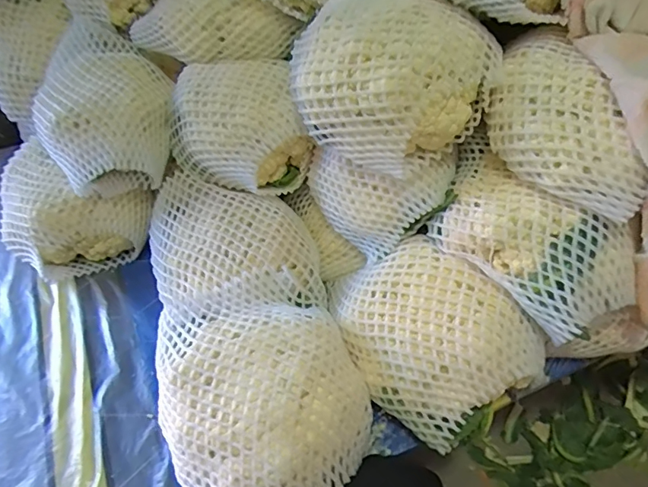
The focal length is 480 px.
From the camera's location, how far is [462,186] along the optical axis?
0.520 meters

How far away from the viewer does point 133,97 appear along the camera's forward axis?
2.083ft

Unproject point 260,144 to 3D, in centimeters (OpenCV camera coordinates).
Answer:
(-7.9, -12.4, 59.3)

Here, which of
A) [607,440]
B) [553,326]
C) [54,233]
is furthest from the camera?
[607,440]

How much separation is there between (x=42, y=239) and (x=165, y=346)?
0.291 m

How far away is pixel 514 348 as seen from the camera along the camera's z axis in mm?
471

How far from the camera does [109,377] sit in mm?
594

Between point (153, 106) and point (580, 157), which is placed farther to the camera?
point (153, 106)

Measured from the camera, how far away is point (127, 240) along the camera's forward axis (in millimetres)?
685

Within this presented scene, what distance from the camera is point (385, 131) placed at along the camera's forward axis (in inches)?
18.92

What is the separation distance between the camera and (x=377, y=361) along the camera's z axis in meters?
0.500

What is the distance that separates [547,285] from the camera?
1.474ft

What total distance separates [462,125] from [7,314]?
655 millimetres

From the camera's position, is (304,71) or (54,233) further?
(54,233)

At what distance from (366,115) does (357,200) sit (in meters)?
0.113

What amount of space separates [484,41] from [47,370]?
0.643 meters

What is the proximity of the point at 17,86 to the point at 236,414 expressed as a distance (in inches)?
27.73

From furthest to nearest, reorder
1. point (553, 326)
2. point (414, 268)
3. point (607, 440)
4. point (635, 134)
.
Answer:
1. point (607, 440)
2. point (414, 268)
3. point (553, 326)
4. point (635, 134)

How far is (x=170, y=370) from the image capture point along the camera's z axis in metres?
0.466

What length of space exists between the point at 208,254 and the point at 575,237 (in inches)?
15.61

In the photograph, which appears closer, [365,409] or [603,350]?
[365,409]

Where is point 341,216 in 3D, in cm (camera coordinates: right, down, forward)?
(2.1, -3.3, 57.6)

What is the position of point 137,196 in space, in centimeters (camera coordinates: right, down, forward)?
(-27.0, -6.8, 68.9)
